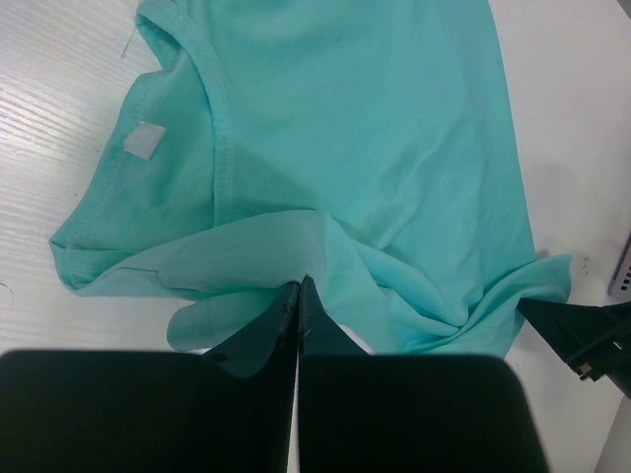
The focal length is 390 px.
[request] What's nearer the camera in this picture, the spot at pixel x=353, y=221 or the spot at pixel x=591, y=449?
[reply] the spot at pixel x=353, y=221
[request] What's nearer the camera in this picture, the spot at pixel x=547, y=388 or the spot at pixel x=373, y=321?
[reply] the spot at pixel x=373, y=321
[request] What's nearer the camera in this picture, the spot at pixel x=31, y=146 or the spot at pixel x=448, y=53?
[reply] the spot at pixel x=31, y=146
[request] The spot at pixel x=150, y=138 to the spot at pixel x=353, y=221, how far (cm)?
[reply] approx. 16.5 centimetres
